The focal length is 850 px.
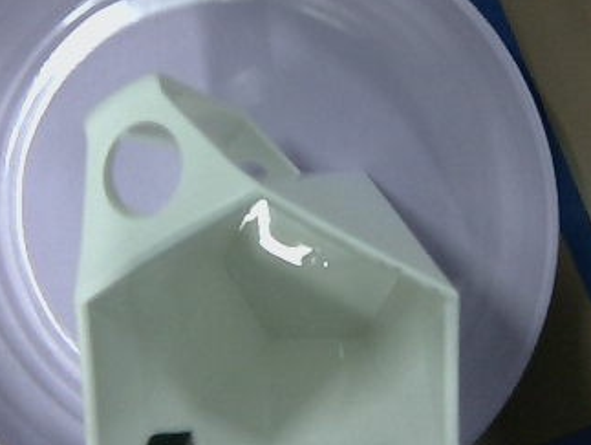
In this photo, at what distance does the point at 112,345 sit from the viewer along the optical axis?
0.620 feet

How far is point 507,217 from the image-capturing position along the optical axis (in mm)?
256

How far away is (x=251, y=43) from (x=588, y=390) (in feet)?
0.521

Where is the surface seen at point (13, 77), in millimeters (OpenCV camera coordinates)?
(-86, -45, 266)

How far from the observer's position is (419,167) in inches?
10.41

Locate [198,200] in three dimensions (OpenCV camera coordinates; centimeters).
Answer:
(-1.9, -0.5, 17.2)

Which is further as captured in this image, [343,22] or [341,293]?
[341,293]

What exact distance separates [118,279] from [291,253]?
107mm

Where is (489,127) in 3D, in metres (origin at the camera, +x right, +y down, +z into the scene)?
(0.058, -0.028, 0.250)

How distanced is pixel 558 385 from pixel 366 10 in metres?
0.139

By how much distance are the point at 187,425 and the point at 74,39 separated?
124 mm

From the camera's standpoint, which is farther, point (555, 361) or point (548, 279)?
point (555, 361)

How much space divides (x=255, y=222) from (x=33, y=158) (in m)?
0.073

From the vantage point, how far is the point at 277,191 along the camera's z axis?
175mm

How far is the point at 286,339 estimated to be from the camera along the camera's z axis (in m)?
0.282

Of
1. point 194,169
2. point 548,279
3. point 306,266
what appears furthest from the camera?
point 306,266

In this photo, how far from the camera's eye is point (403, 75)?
0.841 feet

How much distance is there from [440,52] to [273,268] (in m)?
0.088

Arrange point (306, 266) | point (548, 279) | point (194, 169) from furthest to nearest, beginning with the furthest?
1. point (306, 266)
2. point (548, 279)
3. point (194, 169)

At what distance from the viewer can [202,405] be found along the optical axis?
22.3 centimetres

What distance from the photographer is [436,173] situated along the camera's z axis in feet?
0.865

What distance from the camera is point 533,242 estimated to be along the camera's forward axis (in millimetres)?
250

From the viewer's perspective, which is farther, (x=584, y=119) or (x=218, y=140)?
(x=584, y=119)
